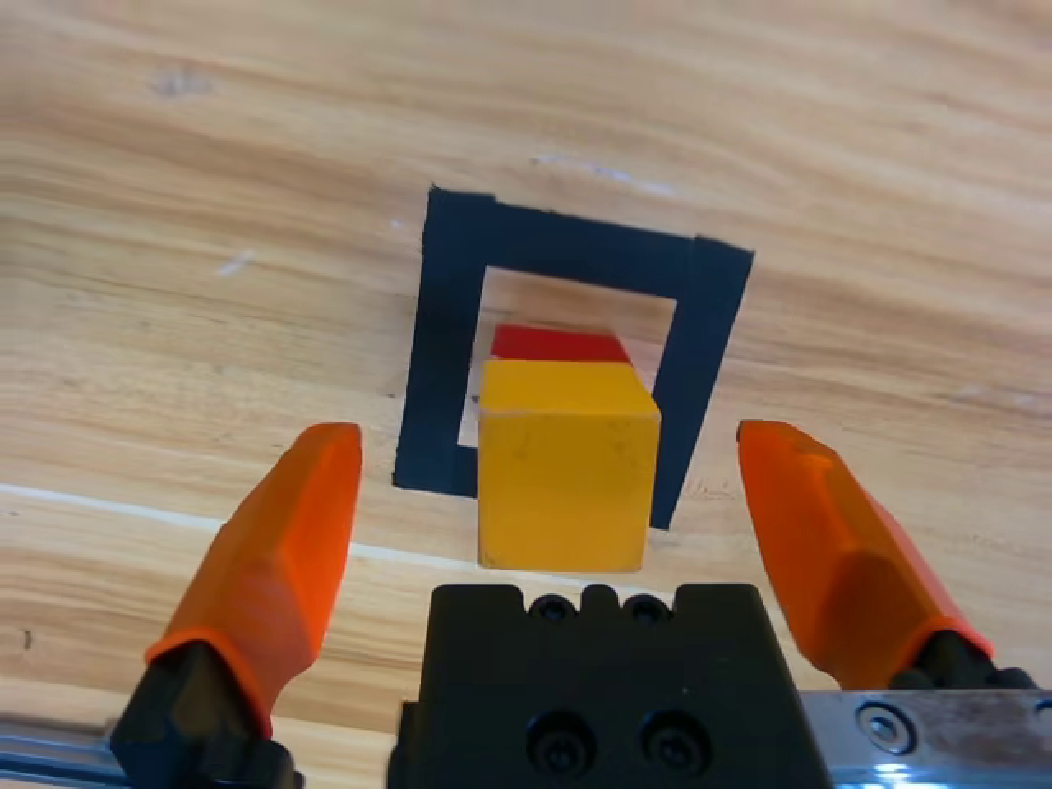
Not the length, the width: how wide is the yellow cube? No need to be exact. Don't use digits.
Thirty-eight millimetres.
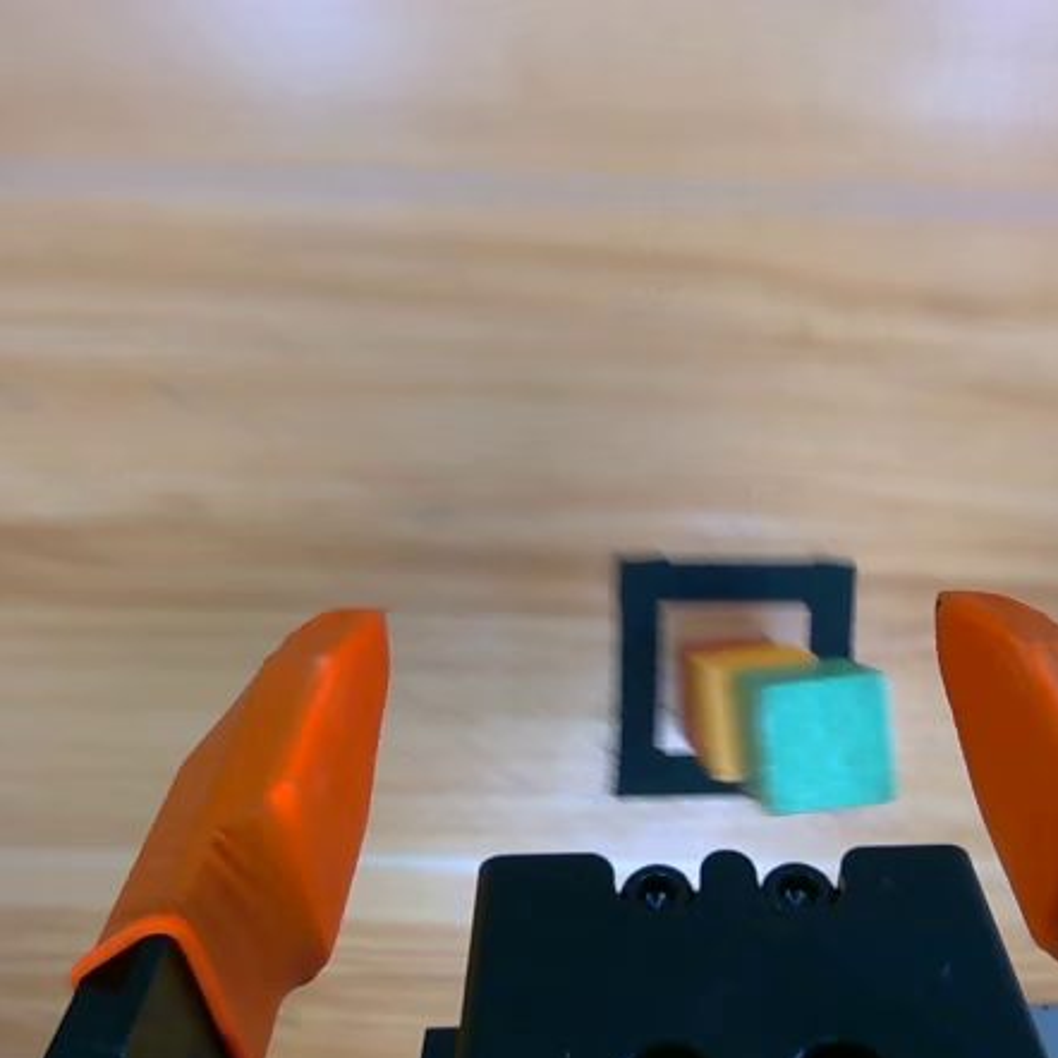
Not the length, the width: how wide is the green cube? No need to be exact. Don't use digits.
Forty-six millimetres.
